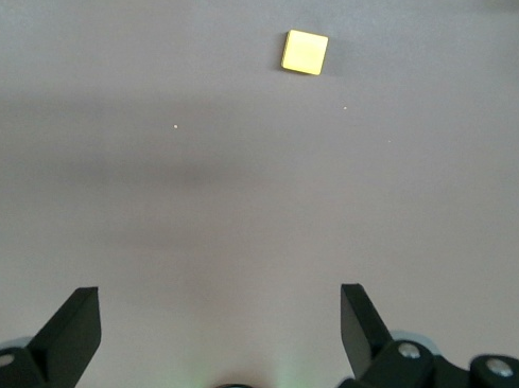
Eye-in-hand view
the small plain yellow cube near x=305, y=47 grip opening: 5.2 cm
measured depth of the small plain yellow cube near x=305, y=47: 53.1 cm
